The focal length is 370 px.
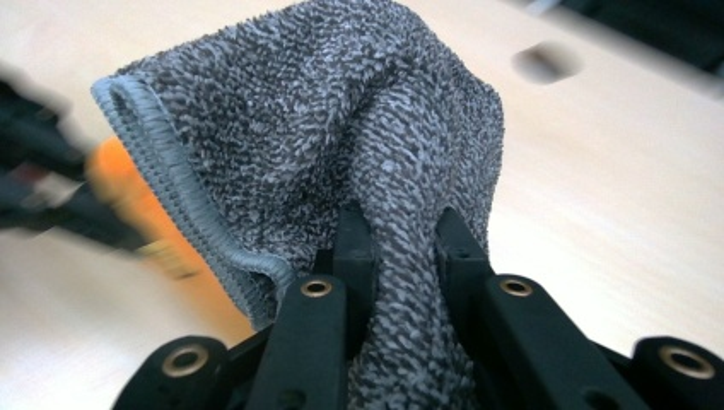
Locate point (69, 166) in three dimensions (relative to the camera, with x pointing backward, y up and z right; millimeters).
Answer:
(-160, 16, -127)

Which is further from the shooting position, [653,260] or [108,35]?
[108,35]

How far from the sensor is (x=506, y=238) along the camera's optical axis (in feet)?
0.877

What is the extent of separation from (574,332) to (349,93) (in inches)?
2.82

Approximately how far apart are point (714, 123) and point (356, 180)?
1.446ft

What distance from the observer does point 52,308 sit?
21.1cm

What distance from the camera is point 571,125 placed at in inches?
13.12

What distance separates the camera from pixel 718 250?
0.936 feet

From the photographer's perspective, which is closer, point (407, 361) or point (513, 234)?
point (407, 361)

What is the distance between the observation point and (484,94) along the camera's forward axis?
0.471 ft

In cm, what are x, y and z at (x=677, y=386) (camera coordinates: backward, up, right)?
(-5.2, -2.6, 4.5)

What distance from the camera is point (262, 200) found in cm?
9.6

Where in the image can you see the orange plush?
[128,183]

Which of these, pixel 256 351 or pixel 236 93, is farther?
pixel 236 93

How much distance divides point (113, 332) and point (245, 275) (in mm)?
162

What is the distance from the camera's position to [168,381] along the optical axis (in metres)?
0.054

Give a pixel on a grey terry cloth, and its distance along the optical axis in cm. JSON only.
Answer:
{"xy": [333, 146], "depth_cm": 9.6}

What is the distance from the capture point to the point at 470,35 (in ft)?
1.246

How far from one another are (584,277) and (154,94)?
28.0 cm
